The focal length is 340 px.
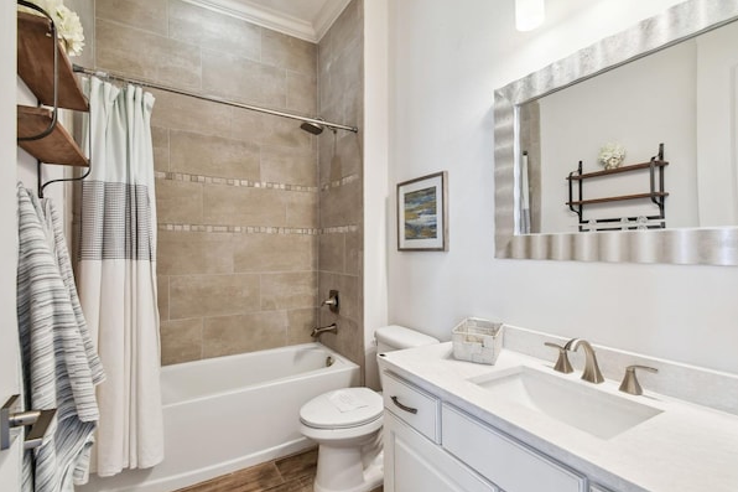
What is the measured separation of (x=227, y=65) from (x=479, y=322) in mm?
2443

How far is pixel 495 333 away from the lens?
4.31 ft

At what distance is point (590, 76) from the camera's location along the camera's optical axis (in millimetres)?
1163

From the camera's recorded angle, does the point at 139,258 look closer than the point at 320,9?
Yes

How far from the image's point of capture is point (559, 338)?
4.07 feet

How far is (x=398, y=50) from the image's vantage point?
2.12 metres

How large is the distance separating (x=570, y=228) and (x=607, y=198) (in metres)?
0.15

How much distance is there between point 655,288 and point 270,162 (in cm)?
235

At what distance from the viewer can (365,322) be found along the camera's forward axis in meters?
2.16

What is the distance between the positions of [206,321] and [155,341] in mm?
644

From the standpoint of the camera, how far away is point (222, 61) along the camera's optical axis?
2404 millimetres

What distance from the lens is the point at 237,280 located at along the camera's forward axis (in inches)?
95.8

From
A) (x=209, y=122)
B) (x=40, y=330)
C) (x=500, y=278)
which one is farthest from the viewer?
(x=209, y=122)

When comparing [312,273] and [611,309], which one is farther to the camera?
[312,273]

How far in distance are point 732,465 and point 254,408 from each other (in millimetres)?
1880

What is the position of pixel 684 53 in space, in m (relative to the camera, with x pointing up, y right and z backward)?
(0.54, 0.88, -0.96)

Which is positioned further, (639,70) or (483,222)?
(483,222)

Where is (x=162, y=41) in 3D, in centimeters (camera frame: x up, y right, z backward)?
(138, -140, -222)

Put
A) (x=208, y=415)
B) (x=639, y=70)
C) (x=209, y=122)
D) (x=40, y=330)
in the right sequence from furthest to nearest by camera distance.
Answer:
(x=209, y=122) > (x=208, y=415) > (x=639, y=70) > (x=40, y=330)

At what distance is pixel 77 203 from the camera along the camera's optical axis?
1738 millimetres

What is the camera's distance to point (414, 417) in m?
1.17

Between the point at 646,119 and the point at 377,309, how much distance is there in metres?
1.62

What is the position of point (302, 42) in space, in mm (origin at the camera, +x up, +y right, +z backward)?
(1663, -547, -2718)
